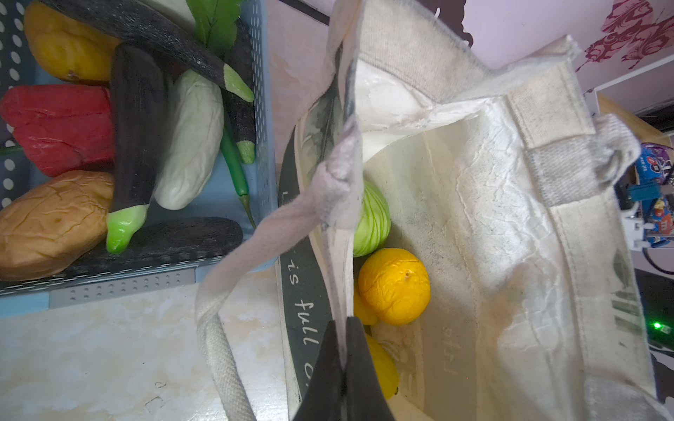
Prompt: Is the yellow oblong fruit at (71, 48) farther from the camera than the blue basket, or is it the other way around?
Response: yellow oblong fruit

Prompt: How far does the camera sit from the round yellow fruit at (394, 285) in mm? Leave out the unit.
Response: 225

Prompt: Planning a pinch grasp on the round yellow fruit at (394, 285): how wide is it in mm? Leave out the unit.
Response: 66

